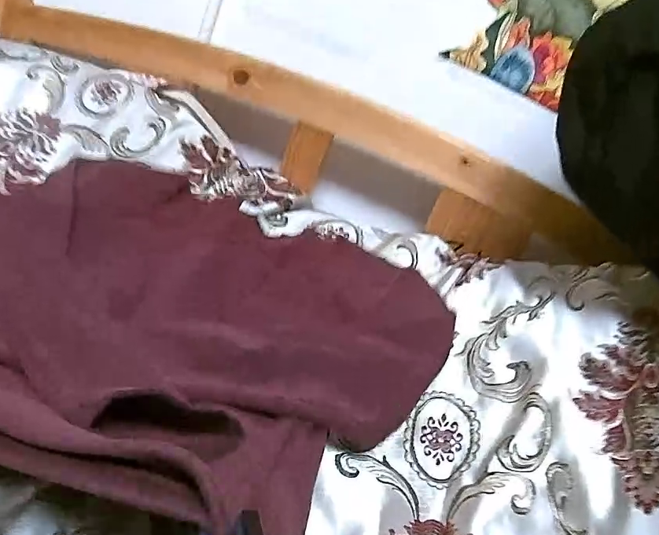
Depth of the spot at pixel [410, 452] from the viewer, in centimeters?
43.5 cm.
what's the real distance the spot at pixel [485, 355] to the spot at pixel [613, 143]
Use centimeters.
22.2 cm.
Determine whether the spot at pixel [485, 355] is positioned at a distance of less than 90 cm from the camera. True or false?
True.
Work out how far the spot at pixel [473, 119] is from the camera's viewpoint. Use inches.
28.6 in.
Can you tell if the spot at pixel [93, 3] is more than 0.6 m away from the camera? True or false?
True.
